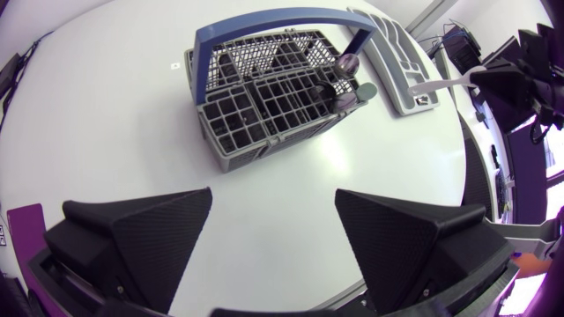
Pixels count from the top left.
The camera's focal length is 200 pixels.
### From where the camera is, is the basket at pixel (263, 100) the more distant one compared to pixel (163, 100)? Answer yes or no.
no

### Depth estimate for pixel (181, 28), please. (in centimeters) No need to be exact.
36 cm

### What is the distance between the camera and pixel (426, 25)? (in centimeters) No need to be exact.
59 cm

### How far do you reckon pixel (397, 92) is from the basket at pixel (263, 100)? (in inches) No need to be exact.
15 in

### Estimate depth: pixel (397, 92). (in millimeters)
418 mm

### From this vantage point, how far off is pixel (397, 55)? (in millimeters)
549 mm

